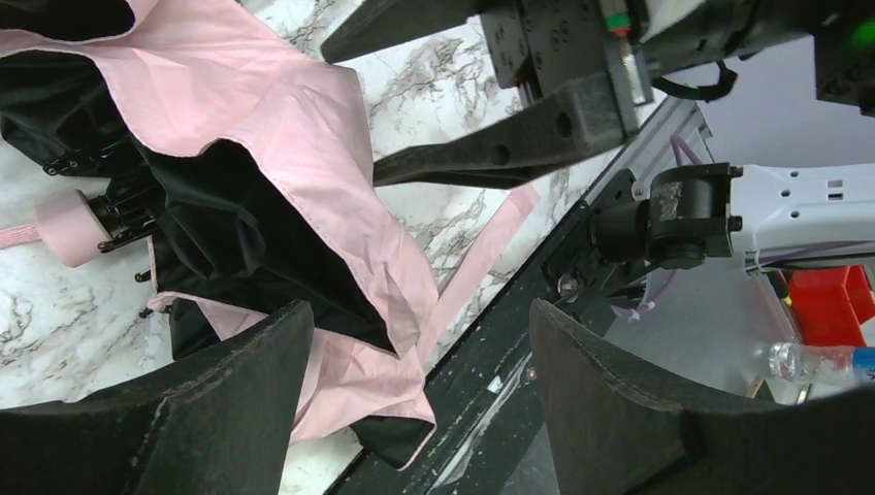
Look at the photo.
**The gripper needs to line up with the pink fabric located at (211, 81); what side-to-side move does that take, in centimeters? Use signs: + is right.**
-9.6

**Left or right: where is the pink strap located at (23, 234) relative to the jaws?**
left

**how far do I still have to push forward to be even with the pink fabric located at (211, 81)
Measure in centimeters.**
10.6

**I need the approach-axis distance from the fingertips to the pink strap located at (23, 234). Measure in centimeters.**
8.2

